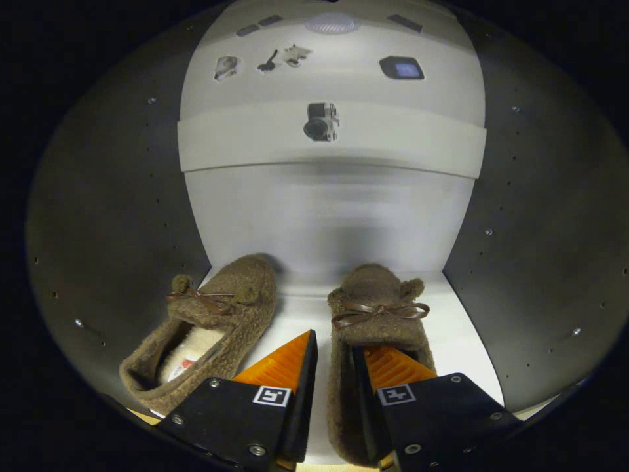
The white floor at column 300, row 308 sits twenty-three centimetres from the camera.
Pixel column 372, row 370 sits nine centimetres from the camera.
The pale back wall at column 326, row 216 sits twenty-three centimetres from the camera.
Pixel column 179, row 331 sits thirteen centimetres from the camera.
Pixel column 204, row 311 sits fourteen centimetres from the camera.
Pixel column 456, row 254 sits twenty-four centimetres from the camera.
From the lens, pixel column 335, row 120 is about eighteen centimetres away.
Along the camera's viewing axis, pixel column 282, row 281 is twenty-eight centimetres out.
